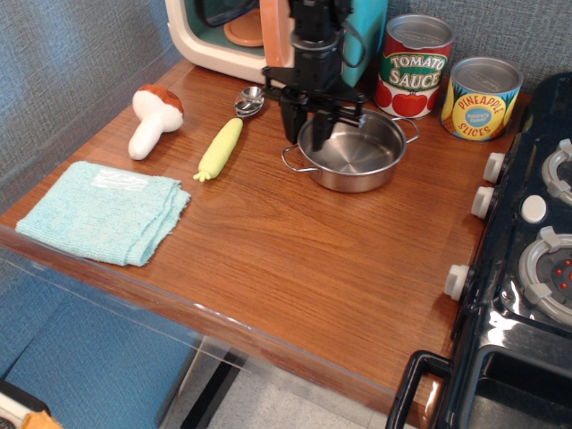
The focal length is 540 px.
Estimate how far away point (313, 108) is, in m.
0.496
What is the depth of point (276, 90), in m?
0.506
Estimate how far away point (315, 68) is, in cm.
45.7
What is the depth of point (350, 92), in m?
0.473
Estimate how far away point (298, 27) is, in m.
0.437
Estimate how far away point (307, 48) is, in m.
0.437
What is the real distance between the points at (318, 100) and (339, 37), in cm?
6.0
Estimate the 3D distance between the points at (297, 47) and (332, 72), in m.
0.050
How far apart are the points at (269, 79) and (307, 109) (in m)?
0.046
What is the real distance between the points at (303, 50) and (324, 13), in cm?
3.4
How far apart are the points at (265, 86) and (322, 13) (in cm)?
10.8
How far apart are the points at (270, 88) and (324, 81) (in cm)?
6.3
